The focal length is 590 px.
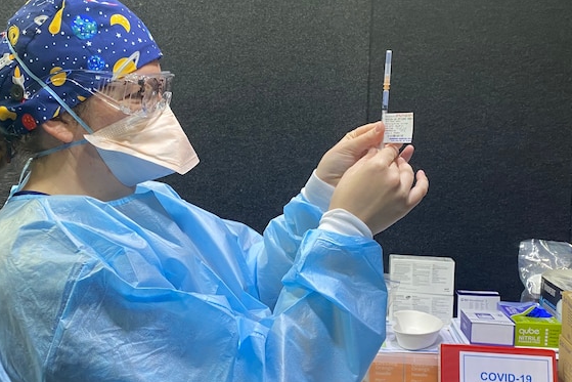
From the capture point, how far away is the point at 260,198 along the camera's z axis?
1915mm

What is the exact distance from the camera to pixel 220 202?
193 centimetres

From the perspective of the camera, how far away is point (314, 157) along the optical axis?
74.2 inches

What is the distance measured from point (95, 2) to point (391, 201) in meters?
0.54

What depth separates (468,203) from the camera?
1831 mm

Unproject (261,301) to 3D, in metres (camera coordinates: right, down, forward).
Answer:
(-0.05, 0.21, 1.13)

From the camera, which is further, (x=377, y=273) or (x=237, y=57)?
(x=237, y=57)

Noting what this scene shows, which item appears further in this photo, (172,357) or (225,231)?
(225,231)

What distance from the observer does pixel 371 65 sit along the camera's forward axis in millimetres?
1847

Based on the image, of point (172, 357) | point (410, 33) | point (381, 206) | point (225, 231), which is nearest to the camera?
point (172, 357)

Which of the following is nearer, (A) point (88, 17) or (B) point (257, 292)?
(A) point (88, 17)

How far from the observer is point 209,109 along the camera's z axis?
74.6 inches

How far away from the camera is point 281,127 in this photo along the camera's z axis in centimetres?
189

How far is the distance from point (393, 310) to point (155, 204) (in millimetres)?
828

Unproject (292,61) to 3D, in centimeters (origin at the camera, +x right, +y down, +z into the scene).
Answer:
(2, -41, 187)

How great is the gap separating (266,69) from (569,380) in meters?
1.21

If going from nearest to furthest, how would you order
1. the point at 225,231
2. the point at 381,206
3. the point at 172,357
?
the point at 172,357
the point at 381,206
the point at 225,231

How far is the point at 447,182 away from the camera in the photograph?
1833 millimetres

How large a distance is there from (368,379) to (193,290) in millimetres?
644

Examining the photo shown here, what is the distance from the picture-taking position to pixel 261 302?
1096mm

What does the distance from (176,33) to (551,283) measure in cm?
131

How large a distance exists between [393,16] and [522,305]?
3.04 feet

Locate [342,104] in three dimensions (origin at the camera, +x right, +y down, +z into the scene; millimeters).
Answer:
(177, -270, 1866)
